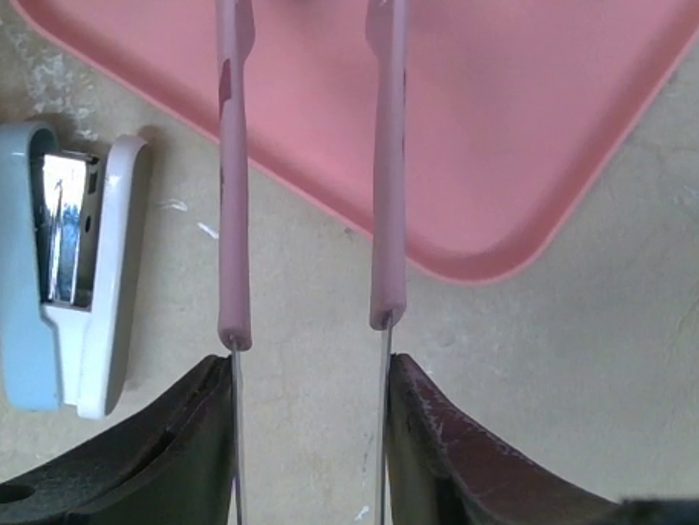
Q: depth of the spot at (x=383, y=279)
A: It's roughly 13.6 cm from the lens.
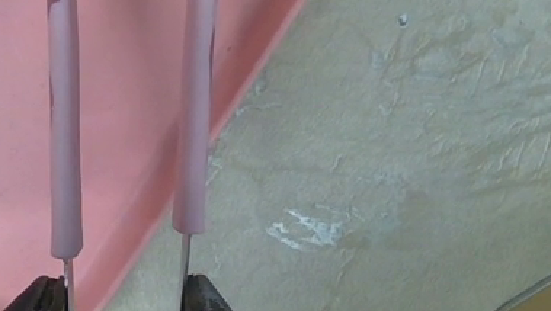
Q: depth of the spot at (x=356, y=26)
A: It's roughly 19.8 cm from the lens.
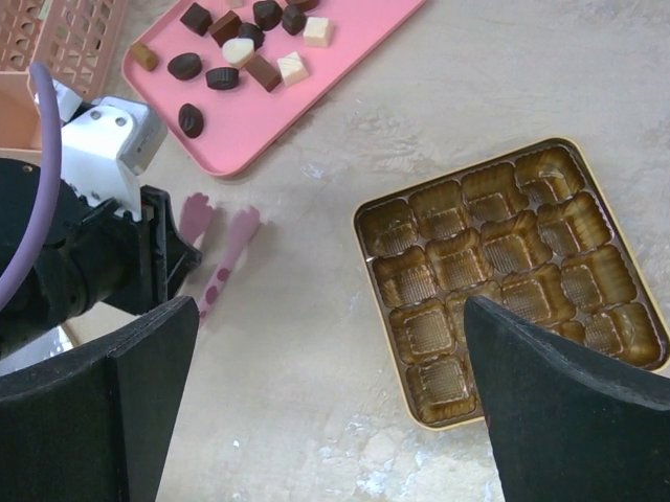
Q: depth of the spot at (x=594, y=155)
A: It's roughly 38.7 cm from the lens.
